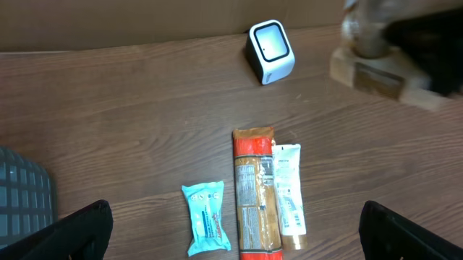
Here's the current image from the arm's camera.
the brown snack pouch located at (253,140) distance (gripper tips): 41 cm.
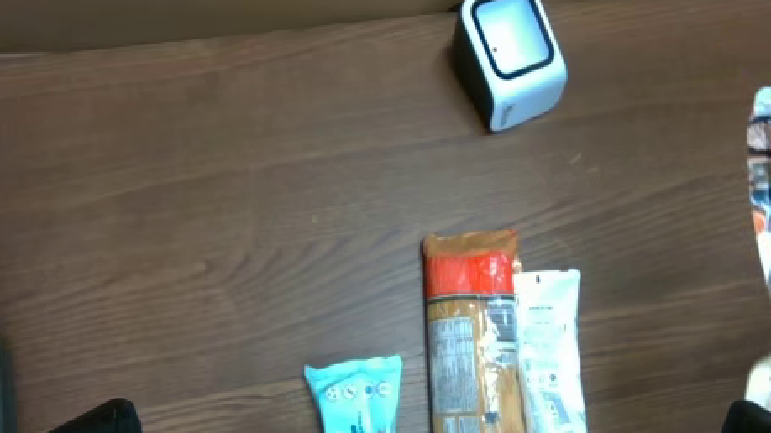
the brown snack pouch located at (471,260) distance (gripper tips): 41 cm.
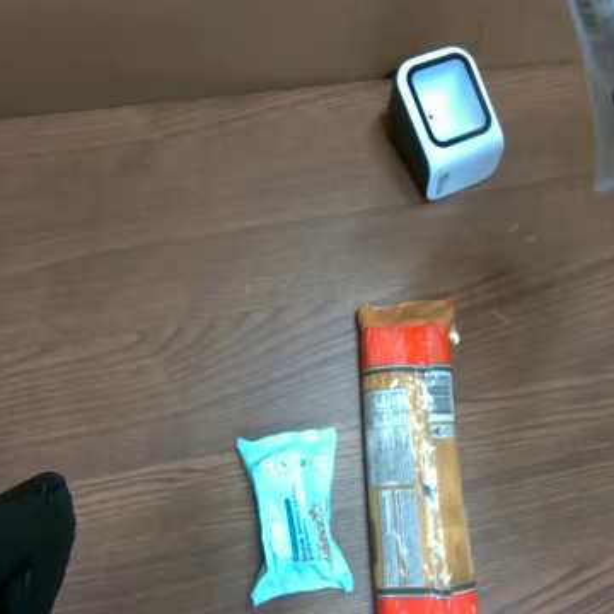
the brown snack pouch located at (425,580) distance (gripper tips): 39 cm.
